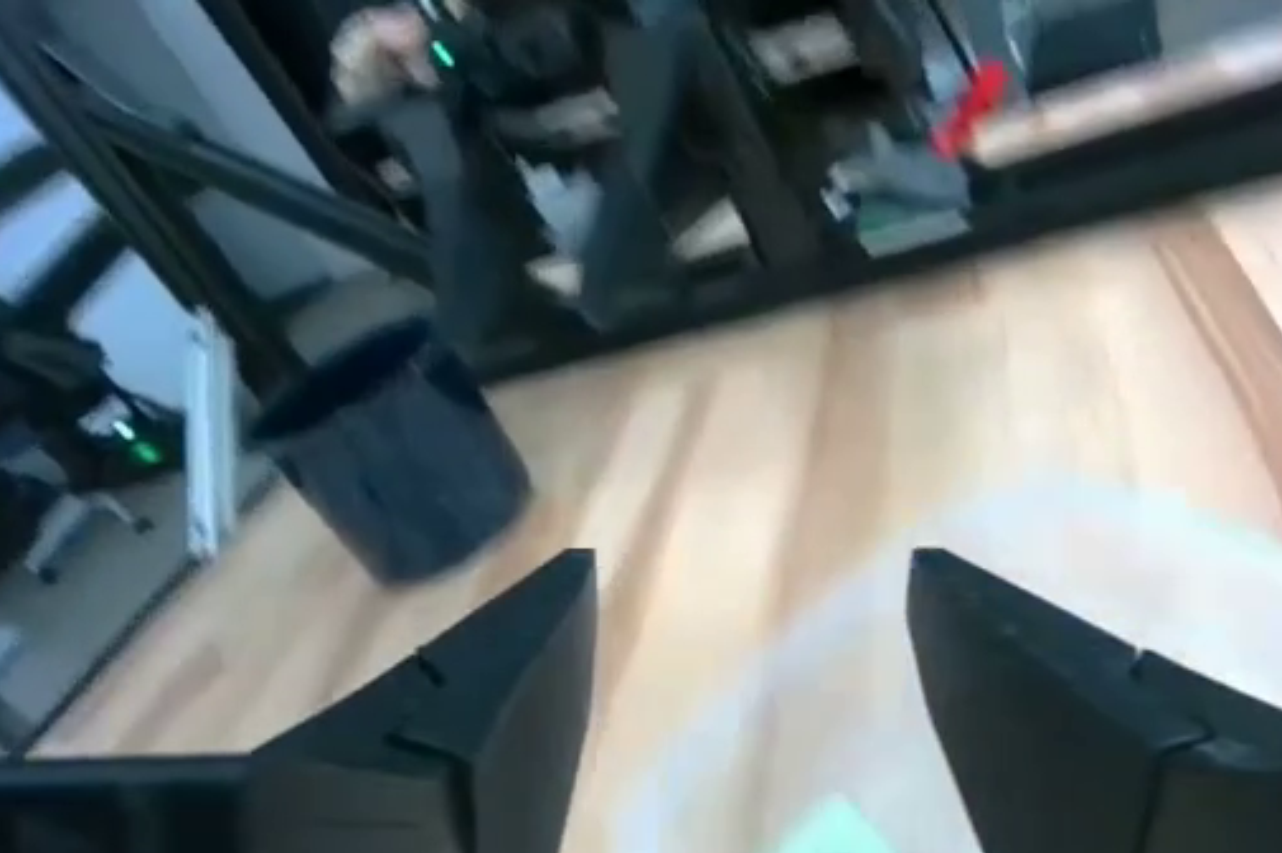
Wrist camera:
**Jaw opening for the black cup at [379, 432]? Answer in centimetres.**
I'd put it at 8.3 centimeters.

